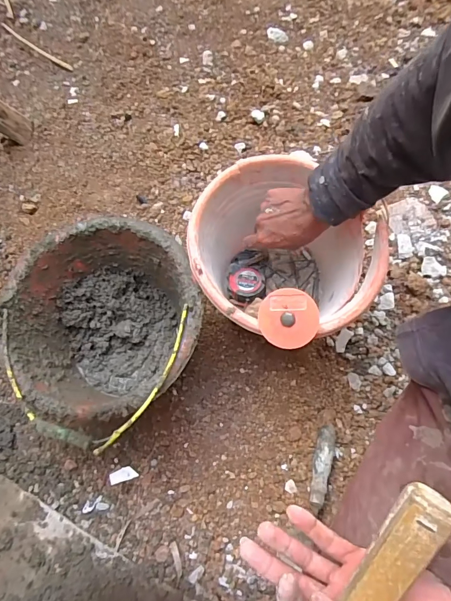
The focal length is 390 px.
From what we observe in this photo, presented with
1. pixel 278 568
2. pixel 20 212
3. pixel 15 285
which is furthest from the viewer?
pixel 20 212

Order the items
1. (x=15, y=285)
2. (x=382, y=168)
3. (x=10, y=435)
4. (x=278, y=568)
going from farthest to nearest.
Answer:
(x=10, y=435) > (x=15, y=285) > (x=382, y=168) > (x=278, y=568)

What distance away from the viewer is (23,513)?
0.613 metres

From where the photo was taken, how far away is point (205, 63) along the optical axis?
94.3cm

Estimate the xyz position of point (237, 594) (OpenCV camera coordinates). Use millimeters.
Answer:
(19, 450, 573)

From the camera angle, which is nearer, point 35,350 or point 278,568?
point 278,568

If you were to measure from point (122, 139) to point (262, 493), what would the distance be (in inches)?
30.13

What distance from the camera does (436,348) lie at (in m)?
0.384

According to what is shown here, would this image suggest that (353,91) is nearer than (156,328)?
No

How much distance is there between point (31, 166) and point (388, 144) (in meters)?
0.739

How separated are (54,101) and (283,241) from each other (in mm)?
684

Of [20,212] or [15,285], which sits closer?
[15,285]

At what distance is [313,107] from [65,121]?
553 mm

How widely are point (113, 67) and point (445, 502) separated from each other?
1.068m

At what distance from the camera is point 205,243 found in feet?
1.957

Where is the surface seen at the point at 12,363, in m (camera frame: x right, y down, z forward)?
(-0.279, 0.084, 0.518)

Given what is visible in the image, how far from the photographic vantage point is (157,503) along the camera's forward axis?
619mm

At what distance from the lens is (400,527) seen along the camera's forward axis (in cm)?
26.5

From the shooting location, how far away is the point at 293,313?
498 millimetres

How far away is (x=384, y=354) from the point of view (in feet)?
2.247

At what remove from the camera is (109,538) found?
1.977ft

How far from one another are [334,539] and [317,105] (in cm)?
85.3

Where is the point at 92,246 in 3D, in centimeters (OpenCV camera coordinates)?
(-20.9, -8.3, 62.4)
